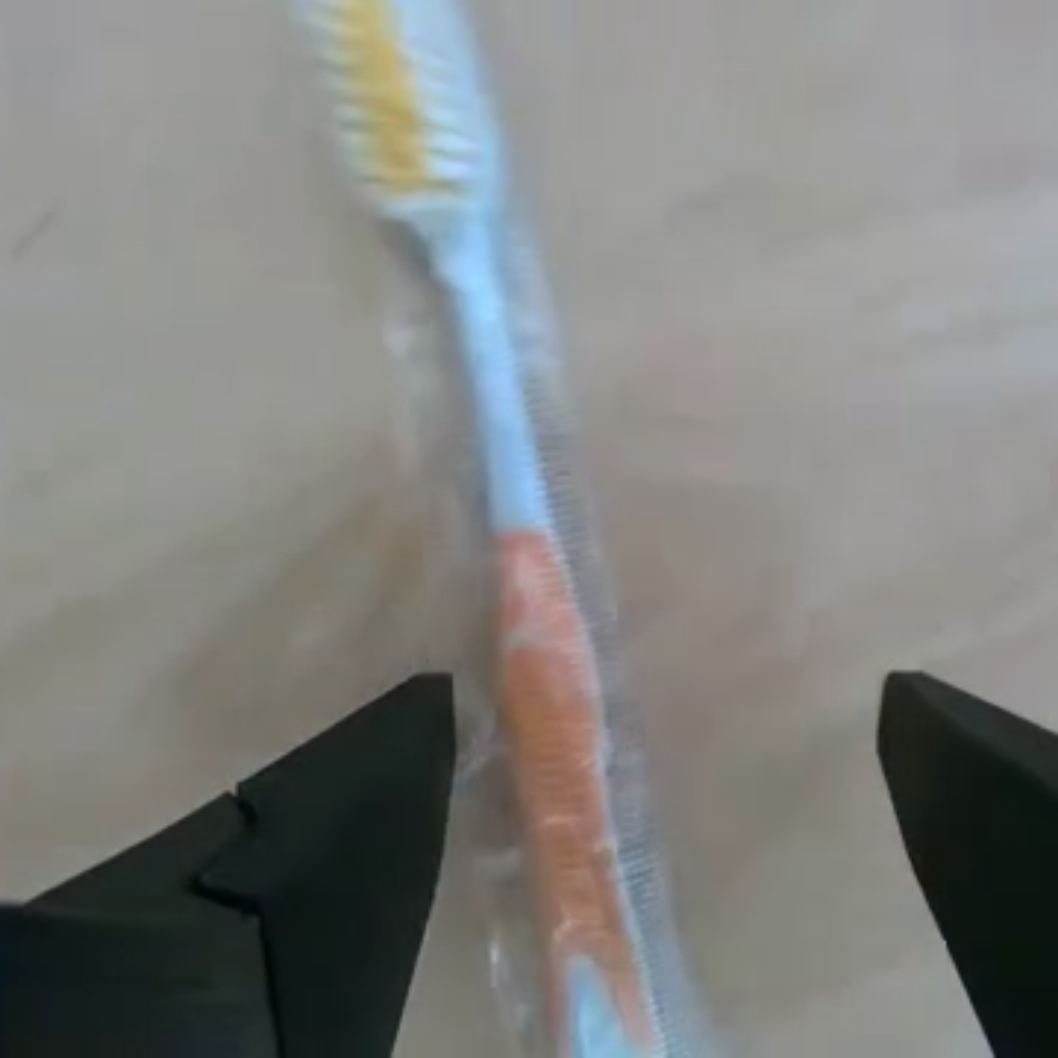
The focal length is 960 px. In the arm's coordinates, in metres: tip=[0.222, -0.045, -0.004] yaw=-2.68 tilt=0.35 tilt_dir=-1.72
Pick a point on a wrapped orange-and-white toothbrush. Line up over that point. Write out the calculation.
Wrapped orange-and-white toothbrush: at (509, 504)
Going straight down, the gripper lands at: (642, 685)
Error right in the image ~ -0.017 m
Error up in the image ~ 0.023 m
Image right, in the arm's axes = (cos(yaw), sin(yaw)) = (cos(-2.68), sin(-2.68)) = (-0.895, -0.445)
Image up, in the arm's axes = (-sin(yaw), cos(yaw)) = (0.445, -0.895)
Move = error right * image right + error up * image up = -0.017 * (-0.895, -0.445) + 0.023 * (0.445, -0.895) = (0.025, -0.013) m
New position = tip + move = (0.222, -0.045) + (0.025, -0.013) = (0.247, -0.058) m
Length of the move = sqrt(0.025**2 + (-0.013)**2) = 0.028 m
Lined up before the move (within 0.02 m)? 0.028 >= 0.02, so no
